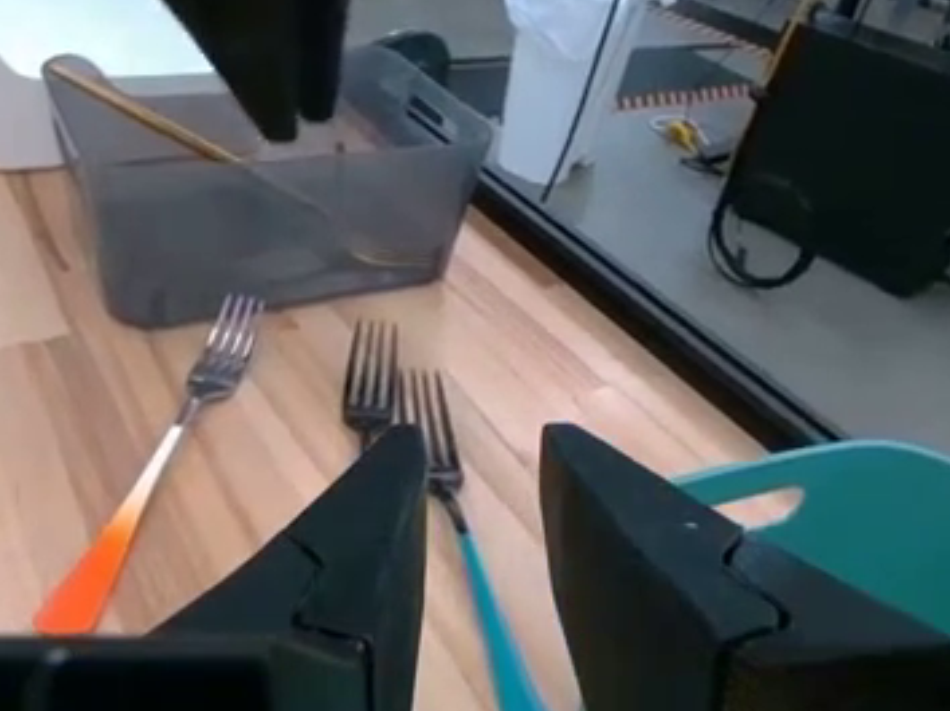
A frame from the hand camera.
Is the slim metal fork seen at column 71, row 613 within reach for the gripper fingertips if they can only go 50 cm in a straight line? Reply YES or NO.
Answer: YES.
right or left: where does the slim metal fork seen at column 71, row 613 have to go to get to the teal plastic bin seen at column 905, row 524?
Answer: Right.
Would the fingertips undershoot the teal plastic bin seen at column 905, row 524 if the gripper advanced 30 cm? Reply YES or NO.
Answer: NO.
